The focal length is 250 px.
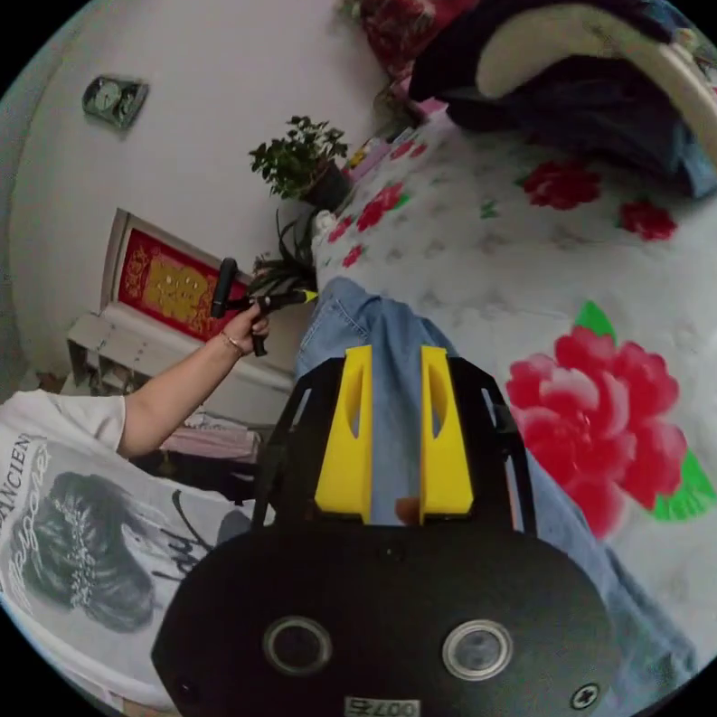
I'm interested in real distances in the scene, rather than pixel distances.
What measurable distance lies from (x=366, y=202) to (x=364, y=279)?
38.5cm

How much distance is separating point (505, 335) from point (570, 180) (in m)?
0.266

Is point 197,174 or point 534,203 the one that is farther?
point 197,174

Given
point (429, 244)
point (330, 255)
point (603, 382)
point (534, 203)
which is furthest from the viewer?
point (330, 255)

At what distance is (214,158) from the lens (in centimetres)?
93.3

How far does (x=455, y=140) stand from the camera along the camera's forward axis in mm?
492

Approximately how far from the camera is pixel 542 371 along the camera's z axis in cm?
19.6

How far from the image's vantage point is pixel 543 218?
0.797 feet

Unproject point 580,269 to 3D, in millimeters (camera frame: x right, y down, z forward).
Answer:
(229, -93, 192)

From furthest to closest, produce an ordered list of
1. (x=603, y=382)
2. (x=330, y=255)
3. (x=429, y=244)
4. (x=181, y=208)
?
(x=181, y=208) > (x=330, y=255) > (x=429, y=244) > (x=603, y=382)

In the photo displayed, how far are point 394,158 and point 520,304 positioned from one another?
82.4 cm

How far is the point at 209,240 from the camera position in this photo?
4.102 feet

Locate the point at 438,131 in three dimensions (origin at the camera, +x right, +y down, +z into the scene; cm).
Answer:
(23.9, -73.2, 59.5)

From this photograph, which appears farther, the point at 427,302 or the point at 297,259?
the point at 297,259

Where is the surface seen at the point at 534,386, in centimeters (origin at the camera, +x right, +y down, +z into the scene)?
(16.1, 2.6, 19.7)

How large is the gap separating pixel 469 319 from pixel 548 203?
206 millimetres

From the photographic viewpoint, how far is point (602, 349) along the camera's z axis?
157mm

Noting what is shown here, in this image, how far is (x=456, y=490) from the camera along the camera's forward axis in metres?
0.059

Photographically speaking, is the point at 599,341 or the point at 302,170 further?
the point at 302,170

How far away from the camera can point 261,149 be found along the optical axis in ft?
2.273

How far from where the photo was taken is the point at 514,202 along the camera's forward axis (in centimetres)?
28.8

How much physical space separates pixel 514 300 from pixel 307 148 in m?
0.916

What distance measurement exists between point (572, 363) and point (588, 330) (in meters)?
0.037
